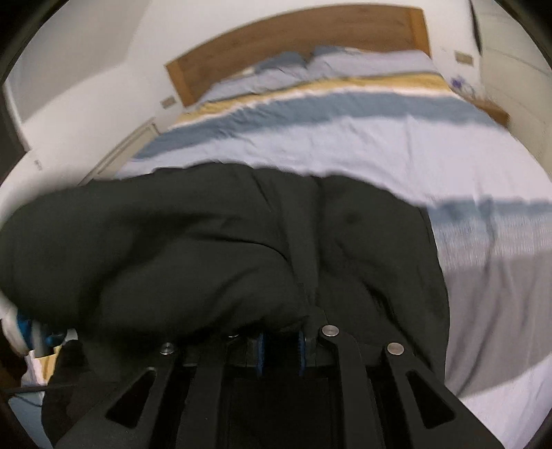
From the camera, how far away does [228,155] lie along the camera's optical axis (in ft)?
1.69

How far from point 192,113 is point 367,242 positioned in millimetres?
1339

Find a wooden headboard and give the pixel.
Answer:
[293, 37]

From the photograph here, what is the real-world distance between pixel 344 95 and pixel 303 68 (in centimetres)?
47.1

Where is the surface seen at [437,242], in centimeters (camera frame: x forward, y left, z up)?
(21.5, -19.6, -0.9)

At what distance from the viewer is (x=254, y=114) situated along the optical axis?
0.70 m

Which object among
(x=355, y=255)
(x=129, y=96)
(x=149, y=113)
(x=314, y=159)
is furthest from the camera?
(x=149, y=113)

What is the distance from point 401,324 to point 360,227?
0.277 ft

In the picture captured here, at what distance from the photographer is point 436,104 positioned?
0.47 m

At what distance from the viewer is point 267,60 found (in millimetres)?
1002

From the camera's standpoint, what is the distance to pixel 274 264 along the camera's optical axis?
110 mm

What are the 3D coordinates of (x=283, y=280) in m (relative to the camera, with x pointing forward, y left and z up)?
(0.103, -0.001, -0.022)

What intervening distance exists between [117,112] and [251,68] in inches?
46.61

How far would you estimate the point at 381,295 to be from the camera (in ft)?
0.44

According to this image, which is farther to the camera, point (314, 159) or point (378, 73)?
point (378, 73)

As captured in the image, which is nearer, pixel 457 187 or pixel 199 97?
pixel 457 187

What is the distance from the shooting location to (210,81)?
118.7cm

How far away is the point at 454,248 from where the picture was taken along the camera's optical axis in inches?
7.82
